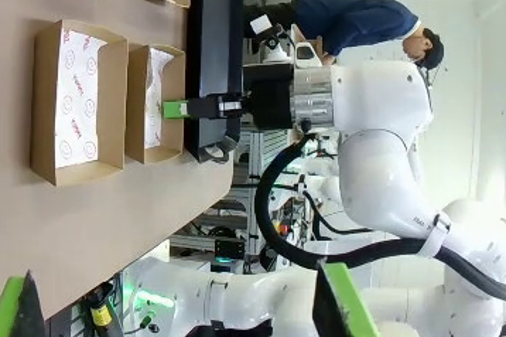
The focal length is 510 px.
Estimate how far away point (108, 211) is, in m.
0.58
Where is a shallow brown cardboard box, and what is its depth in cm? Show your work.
Pixel: (112, 54)
Endpoints: (76, 182), (82, 22)
Apparent size = √((82 - 76)² + (182 - 22)²) = 160 px
Real size ≈ 15.7 cm
Depth = focal length · real size / apparent size = 510 · 15.7 / 160 = 50.0 cm
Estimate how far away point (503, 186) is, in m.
3.82
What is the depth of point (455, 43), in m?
4.27
